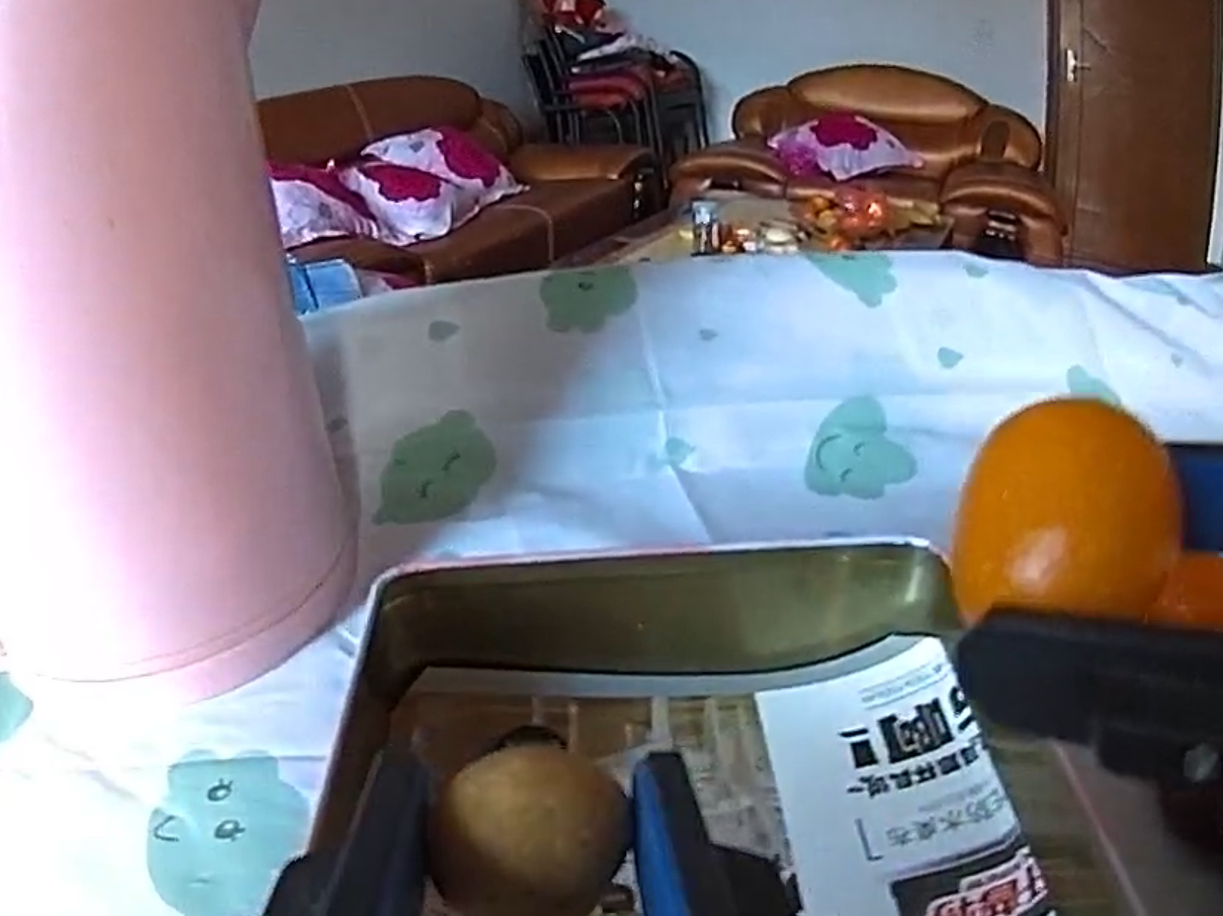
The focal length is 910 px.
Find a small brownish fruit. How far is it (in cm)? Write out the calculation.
Position in the image: (530, 839)
Endpoints: (440, 790), (608, 883)
Apparent span = √((608 - 440)² + (883 - 790)²) = 192 px
Actual span ≈ 2.4 cm
Depth = focal length × actual span / apparent span = 910 × 2.4 / 192 = 11.4 cm
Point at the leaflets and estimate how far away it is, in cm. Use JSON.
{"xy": [927, 799], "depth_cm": 20.0}
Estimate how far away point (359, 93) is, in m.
2.92
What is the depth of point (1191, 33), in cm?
274.8
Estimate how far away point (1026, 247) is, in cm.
280.1
